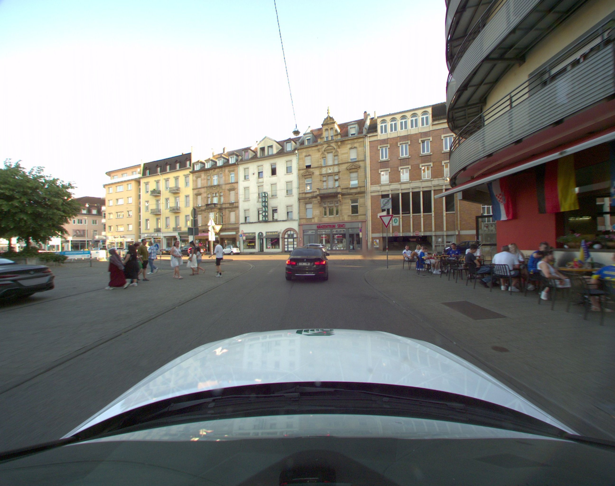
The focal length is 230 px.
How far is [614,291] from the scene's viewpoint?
364 centimetres

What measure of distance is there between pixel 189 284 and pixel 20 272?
447cm

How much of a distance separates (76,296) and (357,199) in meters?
30.9

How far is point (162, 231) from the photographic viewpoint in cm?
4884

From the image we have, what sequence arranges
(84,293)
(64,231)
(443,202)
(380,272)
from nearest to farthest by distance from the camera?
1. (84,293)
2. (380,272)
3. (64,231)
4. (443,202)

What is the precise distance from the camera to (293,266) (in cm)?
887

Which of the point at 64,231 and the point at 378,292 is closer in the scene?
the point at 378,292

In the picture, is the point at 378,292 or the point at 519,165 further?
the point at 378,292

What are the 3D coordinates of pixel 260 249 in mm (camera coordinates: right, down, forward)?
(-8950, 1287, 40320)

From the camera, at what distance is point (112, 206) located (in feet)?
182

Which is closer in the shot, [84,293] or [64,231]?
[84,293]

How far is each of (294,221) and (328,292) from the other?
101 ft

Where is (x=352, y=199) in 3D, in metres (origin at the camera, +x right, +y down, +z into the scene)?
(5.92, -6.12, 33.71)

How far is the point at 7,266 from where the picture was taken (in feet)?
20.9

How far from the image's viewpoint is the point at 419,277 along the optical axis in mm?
9349

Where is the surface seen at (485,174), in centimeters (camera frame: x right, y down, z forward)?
(629, -241, 835)

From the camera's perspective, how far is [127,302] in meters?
6.75

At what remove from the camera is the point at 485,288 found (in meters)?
6.94

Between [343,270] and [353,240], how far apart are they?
28.5 m

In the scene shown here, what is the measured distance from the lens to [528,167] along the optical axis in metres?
5.37

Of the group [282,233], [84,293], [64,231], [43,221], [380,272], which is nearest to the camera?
[84,293]

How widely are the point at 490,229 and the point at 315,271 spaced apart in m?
7.84

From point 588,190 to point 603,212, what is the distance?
7.37 metres
